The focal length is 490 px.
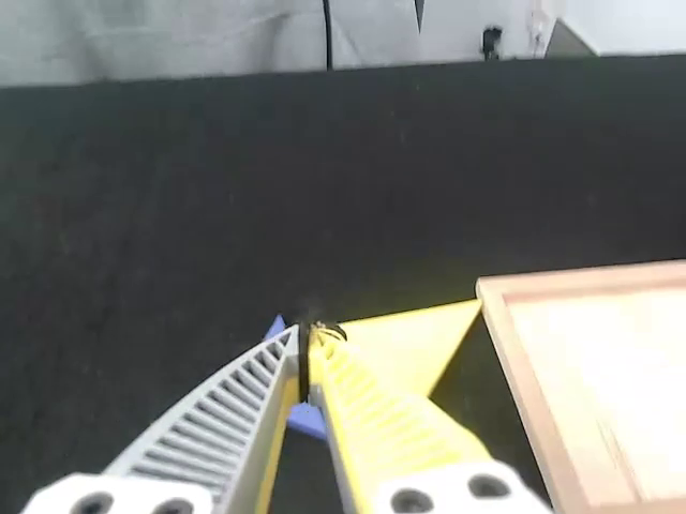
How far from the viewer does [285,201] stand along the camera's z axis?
315 millimetres

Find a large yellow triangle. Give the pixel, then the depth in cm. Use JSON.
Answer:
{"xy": [407, 343], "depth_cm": 22.7}

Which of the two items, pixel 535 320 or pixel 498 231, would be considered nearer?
pixel 535 320

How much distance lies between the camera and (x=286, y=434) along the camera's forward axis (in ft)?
0.68

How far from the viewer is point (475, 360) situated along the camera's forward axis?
0.744 ft

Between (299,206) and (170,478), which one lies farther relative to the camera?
(299,206)

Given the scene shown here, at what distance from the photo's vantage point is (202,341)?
0.812ft

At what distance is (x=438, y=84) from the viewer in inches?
15.25

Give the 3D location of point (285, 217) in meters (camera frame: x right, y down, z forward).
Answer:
(-0.029, -0.021, 0.305)

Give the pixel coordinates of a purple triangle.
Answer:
[277, 324]

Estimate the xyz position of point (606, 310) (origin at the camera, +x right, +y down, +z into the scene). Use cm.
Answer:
(13.3, 2.9, 23.7)

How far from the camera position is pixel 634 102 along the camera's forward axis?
1.159 feet

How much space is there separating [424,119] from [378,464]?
1.036 feet

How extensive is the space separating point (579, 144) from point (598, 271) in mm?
116

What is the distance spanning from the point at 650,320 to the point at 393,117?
0.705 ft

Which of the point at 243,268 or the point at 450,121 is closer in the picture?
the point at 243,268

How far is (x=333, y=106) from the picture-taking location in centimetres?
37.8

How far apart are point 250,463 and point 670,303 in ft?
0.77

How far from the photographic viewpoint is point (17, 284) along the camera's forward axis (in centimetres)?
27.8
